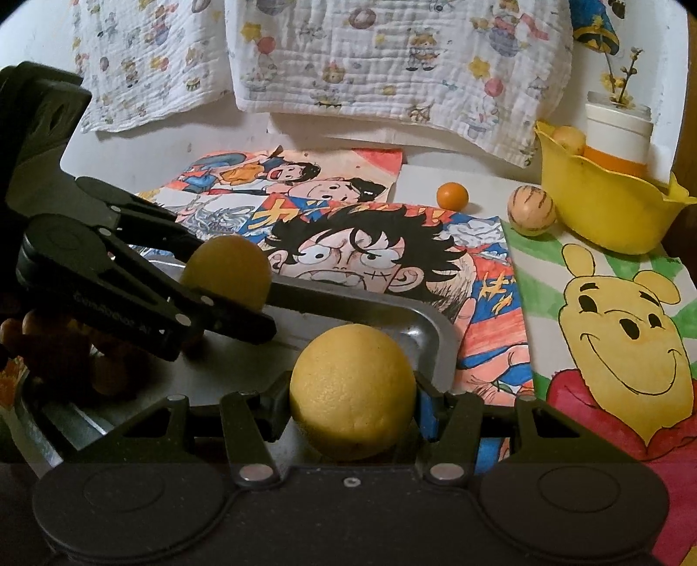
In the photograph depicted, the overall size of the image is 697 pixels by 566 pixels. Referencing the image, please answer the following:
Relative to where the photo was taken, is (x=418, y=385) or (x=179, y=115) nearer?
(x=418, y=385)

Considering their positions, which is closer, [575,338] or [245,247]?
[245,247]

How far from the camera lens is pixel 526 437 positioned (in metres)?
0.07

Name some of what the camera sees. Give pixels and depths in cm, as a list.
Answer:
- printed cloth (392,57): 33.8 cm
- yellow lemon (353,392): 10.4 cm

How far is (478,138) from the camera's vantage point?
364mm

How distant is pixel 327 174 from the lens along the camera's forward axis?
1.429ft

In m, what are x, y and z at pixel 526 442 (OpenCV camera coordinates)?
(0.040, 0.033, 0.063)

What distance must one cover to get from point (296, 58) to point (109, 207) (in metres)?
0.35

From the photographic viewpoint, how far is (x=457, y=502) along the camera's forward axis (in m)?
0.05

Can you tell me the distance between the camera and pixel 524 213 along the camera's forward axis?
11.05 inches

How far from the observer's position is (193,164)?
1.635 feet

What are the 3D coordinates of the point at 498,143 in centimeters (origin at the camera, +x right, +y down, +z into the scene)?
(18.9, -20.3, 35.7)

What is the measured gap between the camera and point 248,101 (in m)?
0.37

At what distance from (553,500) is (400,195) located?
37.2cm

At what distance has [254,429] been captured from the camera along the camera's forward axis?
7.3 cm

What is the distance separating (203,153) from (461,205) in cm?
48.8

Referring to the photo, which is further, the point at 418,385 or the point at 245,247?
the point at 245,247

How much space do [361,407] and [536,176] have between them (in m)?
0.45
